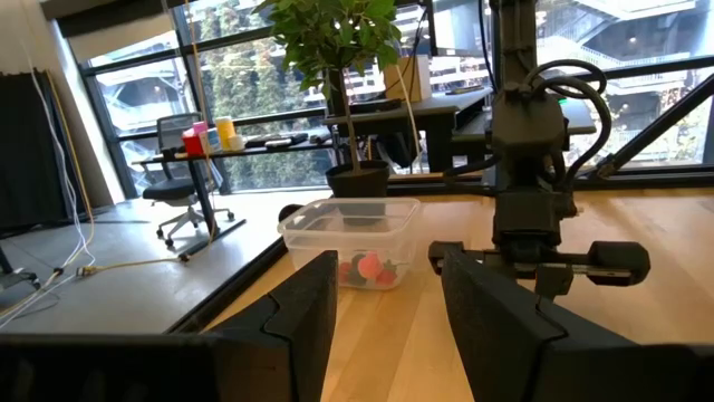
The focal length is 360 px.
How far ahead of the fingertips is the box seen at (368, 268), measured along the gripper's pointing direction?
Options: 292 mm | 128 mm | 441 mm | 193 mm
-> 292 mm
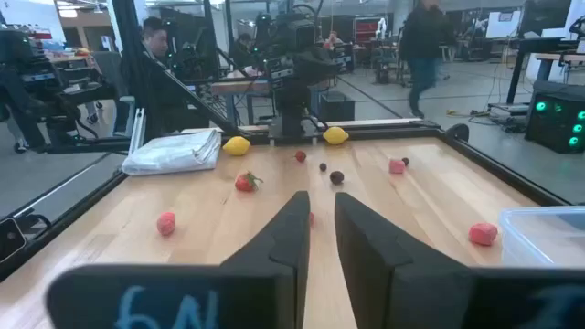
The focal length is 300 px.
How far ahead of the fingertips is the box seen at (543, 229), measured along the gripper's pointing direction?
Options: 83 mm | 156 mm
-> 156 mm
